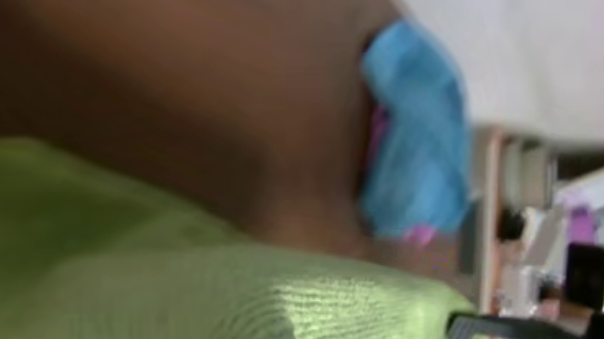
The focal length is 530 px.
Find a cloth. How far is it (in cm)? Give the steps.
Position in the image: (416, 182)
Opposite edges: (415, 228), (417, 29)
Size in pixels = √((417 - 415)² + (228 - 29)²) = 199 px
Physical size ≈ 24.5 cm
Depth = focal length · physical size / size in pixels = 530 · 24.5 / 199 = 65.3 cm
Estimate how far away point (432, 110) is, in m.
0.642
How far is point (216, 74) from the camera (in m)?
0.377
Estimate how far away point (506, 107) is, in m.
1.158
